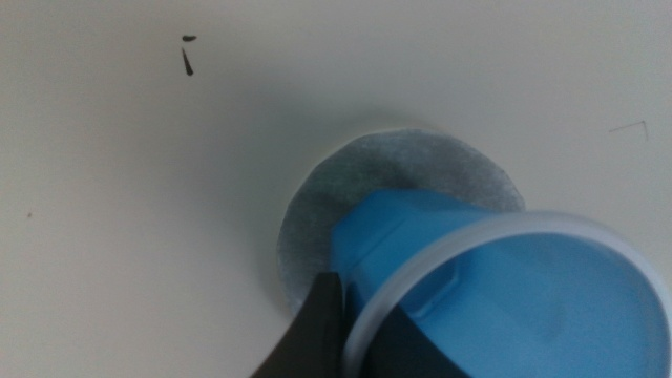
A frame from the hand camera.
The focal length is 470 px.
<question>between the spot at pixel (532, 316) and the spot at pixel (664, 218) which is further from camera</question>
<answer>the spot at pixel (664, 218)</answer>
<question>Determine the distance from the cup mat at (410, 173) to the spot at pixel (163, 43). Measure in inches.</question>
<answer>3.7 inches</answer>
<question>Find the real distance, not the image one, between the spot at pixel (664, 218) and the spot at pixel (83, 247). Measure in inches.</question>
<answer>8.6 inches</answer>
